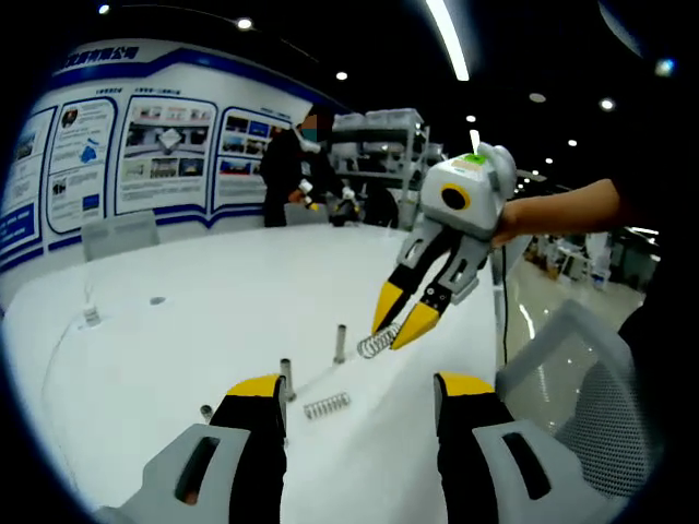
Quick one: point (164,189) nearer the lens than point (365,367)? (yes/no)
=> No
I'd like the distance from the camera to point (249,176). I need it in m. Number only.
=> 2.16
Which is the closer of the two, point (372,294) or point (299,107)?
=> point (372,294)
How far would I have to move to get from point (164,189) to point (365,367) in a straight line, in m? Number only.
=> 2.17
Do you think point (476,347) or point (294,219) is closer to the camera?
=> point (476,347)
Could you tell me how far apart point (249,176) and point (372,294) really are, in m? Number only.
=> 2.26
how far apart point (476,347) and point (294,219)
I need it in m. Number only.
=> 1.36
